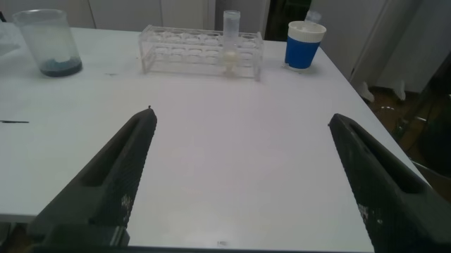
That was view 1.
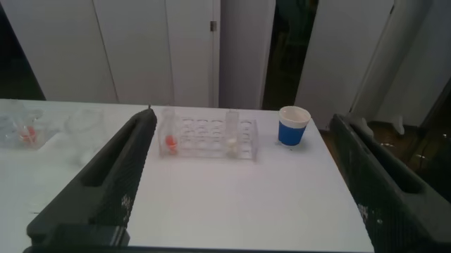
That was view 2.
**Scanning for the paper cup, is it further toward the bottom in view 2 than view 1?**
yes

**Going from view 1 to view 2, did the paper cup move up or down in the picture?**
down

